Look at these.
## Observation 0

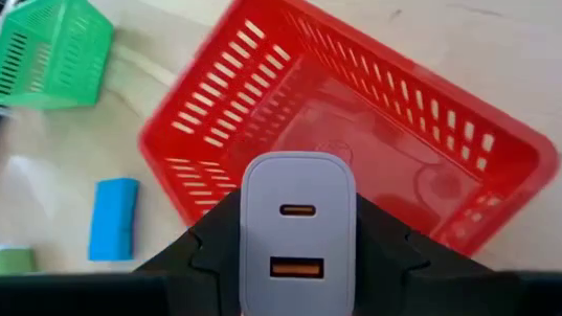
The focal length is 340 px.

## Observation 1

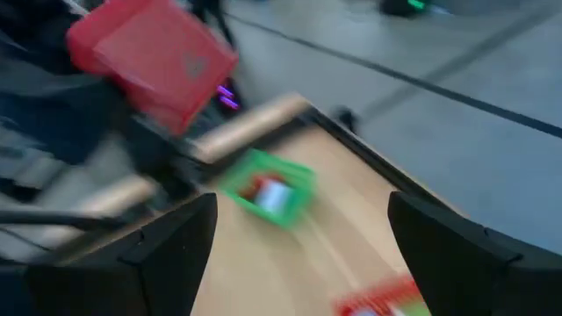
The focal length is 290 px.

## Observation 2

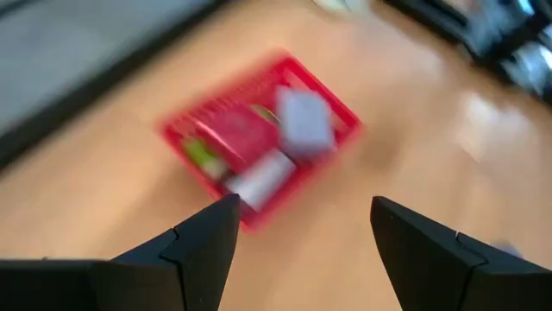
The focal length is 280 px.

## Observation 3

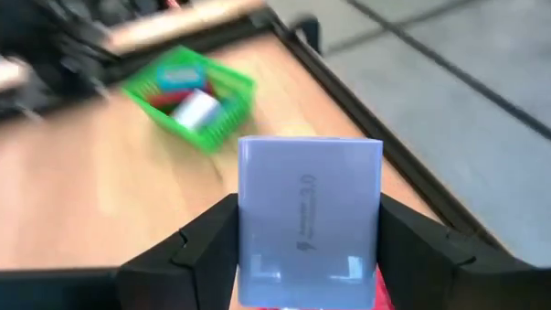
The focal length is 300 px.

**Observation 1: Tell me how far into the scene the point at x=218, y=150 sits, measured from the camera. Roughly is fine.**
29 inches.

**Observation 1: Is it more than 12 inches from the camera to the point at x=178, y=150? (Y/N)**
Y.

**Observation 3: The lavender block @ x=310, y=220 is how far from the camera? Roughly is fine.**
4 inches.

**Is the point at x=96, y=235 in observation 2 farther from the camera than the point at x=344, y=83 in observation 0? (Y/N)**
Y.

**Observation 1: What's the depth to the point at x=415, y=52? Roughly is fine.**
98 inches.

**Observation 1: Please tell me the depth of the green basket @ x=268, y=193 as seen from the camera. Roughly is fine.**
21 inches.

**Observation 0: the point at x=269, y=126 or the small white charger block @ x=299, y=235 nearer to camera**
The small white charger block @ x=299, y=235.

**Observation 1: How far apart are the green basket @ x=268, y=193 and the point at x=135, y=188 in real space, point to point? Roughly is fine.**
16 inches.

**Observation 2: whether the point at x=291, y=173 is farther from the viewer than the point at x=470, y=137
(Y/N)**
N.

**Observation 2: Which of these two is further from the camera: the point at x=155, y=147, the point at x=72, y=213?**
The point at x=155, y=147.

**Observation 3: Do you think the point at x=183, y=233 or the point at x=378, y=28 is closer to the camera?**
The point at x=183, y=233.

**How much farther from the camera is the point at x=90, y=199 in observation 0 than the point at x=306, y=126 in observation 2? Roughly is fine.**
2 inches.

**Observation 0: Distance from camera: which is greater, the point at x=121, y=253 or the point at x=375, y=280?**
The point at x=121, y=253.

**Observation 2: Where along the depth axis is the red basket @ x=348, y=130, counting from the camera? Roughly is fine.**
11 inches.

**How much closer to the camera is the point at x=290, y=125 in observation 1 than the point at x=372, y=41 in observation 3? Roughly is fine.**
49 inches.

